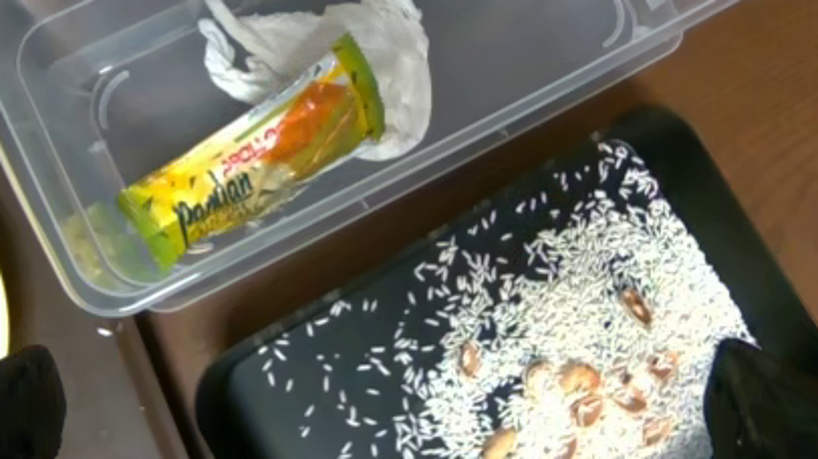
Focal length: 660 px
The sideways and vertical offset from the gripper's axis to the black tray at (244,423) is 6.2cm to the left and 17.5cm down.
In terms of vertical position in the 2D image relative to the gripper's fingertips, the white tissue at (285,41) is further up.
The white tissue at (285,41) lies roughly 24.6cm from the fingertips.
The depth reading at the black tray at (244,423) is 31.5cm.
